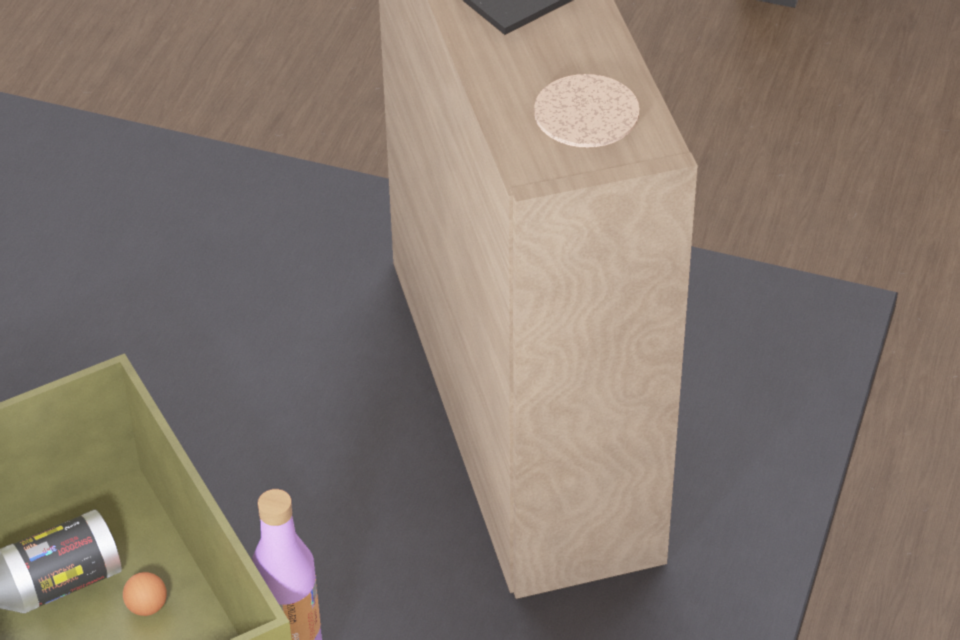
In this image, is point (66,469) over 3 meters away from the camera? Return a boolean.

false

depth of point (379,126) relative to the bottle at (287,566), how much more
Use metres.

1.90

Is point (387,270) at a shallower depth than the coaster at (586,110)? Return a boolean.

false

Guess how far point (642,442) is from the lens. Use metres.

2.20

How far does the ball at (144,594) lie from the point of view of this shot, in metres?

2.28

